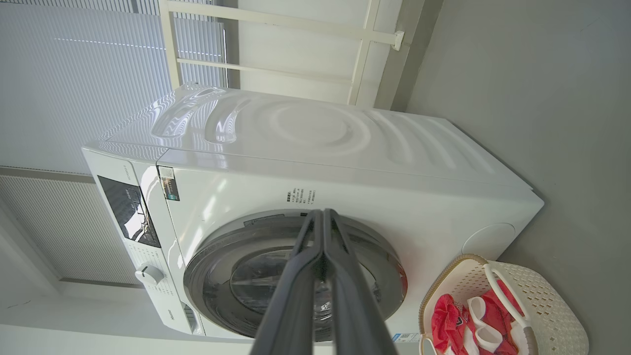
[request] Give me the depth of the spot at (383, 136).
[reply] 610mm
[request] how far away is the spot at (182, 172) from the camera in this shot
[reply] 405mm
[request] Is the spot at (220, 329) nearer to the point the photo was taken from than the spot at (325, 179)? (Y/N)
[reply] N
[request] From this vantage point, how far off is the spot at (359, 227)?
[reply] 453mm
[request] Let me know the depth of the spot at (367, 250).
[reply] 463mm
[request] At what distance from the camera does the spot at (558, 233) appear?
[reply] 442mm
